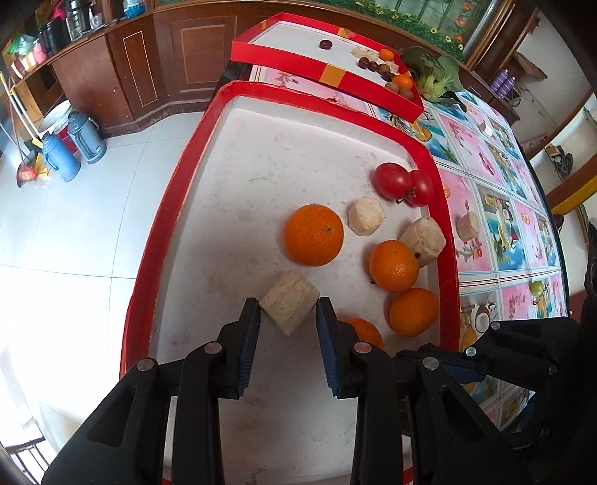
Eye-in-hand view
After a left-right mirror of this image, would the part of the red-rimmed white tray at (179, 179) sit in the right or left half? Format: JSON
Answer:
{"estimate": "right"}
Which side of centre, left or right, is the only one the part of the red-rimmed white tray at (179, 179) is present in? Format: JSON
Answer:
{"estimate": "left"}
